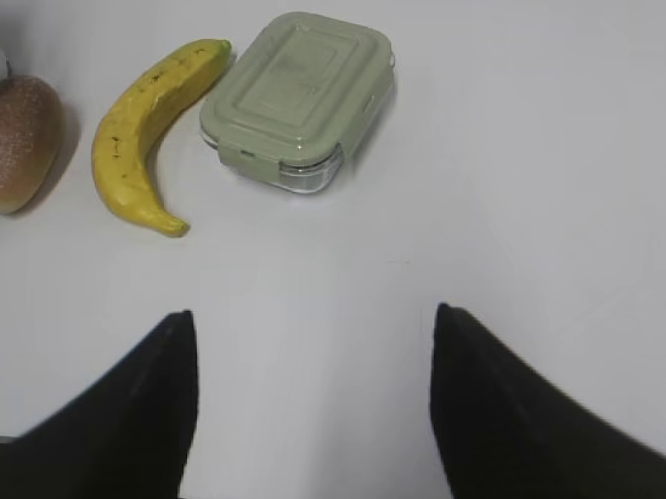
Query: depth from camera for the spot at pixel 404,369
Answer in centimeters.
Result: 35.5
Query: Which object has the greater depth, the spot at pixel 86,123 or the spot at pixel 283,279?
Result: spot at pixel 86,123
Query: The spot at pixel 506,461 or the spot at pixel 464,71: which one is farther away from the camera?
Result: spot at pixel 464,71
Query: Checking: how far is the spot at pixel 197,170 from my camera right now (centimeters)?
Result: 44.4
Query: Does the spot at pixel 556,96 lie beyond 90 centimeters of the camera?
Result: No.
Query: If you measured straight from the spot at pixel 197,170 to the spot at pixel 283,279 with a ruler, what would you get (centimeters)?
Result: 11.8
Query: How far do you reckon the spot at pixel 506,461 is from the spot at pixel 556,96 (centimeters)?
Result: 44.3
